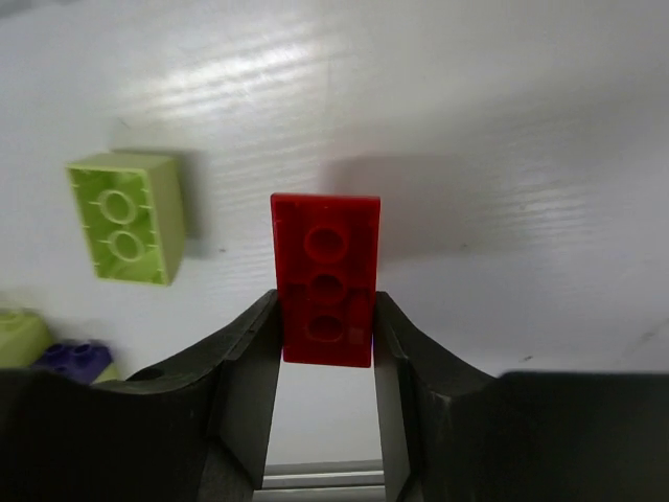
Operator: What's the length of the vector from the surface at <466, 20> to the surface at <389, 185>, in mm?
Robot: roughly 60 mm
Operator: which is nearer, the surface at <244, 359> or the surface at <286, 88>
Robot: the surface at <244, 359>
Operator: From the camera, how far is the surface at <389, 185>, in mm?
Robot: roughly 157 mm
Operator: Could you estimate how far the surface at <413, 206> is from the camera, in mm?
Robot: roughly 159 mm
